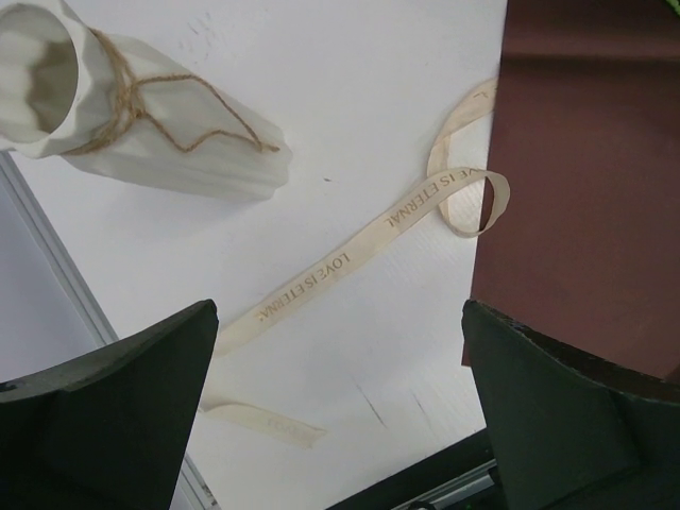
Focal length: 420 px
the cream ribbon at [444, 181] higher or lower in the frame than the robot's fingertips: Higher
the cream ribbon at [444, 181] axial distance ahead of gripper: 20.8 cm
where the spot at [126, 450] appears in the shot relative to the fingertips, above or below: Below
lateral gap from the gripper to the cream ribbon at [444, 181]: Right by 9.2 cm
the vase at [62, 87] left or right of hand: Left
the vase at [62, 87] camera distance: 21.5 cm
